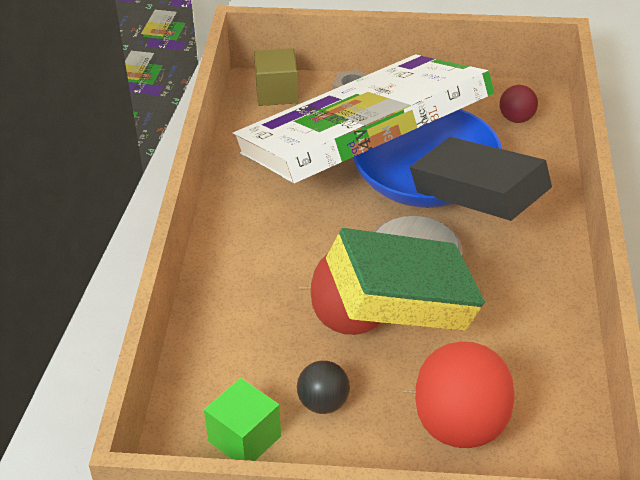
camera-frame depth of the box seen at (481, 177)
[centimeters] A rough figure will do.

98

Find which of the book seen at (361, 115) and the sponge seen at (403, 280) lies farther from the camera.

book

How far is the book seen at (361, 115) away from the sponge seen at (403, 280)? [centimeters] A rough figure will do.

24

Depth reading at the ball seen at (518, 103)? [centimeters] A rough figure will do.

115

